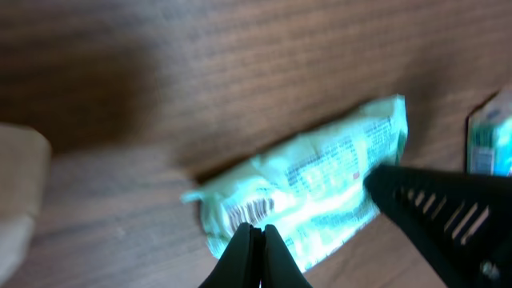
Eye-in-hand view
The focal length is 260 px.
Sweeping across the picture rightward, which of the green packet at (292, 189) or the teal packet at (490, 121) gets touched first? the green packet
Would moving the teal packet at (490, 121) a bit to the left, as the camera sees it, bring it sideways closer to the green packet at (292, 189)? yes
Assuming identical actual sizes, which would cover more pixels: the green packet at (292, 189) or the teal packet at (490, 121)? the green packet
